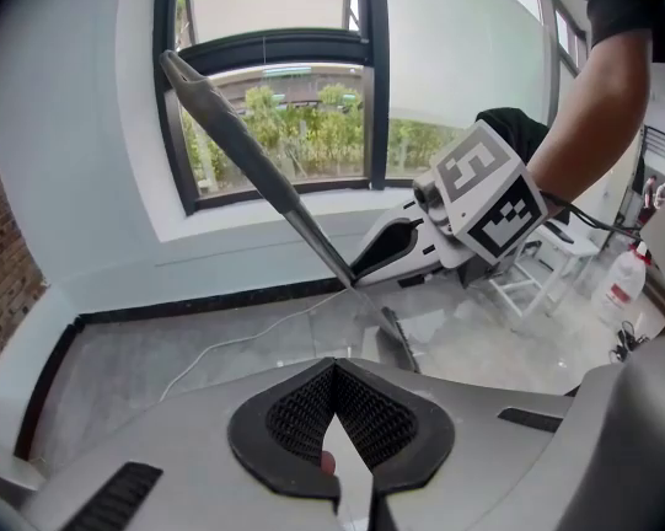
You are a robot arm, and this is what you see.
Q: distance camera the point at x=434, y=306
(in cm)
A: 75.0 cm
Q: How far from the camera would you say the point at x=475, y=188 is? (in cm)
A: 9.8 cm
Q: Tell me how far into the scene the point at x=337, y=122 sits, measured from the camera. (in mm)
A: 751 mm
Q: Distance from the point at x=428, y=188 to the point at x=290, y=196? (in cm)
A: 11.8 cm
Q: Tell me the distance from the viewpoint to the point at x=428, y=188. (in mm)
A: 147 mm
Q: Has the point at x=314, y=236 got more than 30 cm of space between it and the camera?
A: no
